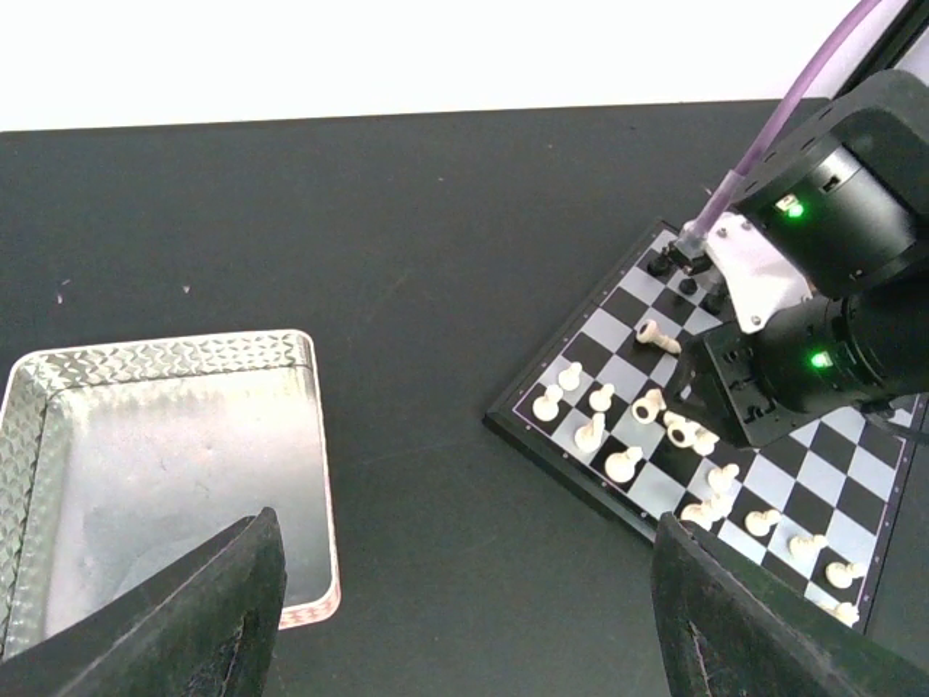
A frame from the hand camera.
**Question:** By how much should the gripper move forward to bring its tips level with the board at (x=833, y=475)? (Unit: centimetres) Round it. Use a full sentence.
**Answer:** In the pointing direction, the distance still to close between the jaws and the board at (x=833, y=475) is 27cm.

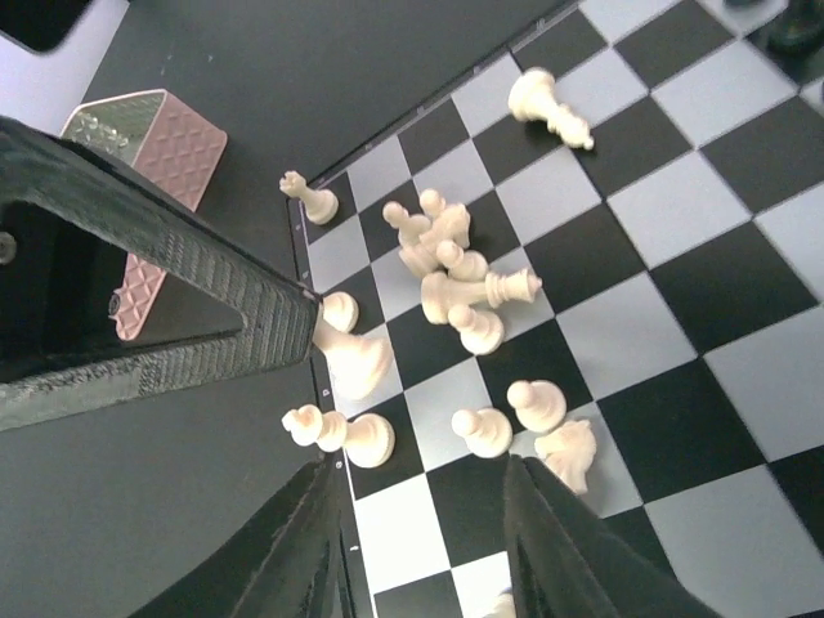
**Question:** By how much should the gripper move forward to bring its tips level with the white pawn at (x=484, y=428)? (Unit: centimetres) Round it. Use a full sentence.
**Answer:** In the pointing direction, the distance still to close between the jaws and the white pawn at (x=484, y=428) is 6cm.

